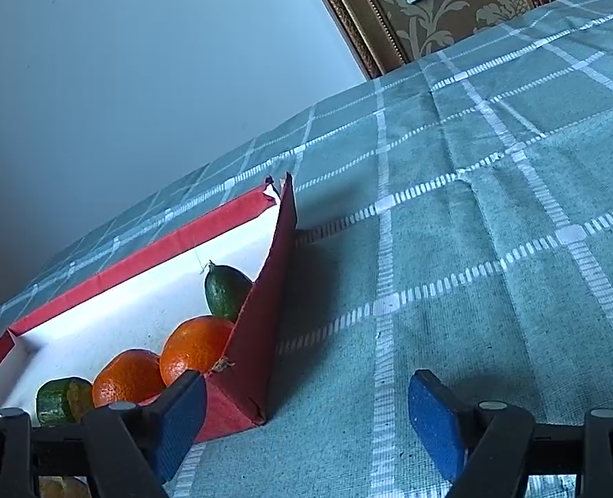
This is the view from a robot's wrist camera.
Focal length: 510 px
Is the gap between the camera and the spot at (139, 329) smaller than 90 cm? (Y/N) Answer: Y.
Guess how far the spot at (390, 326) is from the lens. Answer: Close to 21.6 cm.
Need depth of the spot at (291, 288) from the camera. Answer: The camera is 29.4 cm from the spot at (291, 288).
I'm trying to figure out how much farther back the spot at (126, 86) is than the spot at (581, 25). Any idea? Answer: The spot at (126, 86) is 46.1 cm farther back.
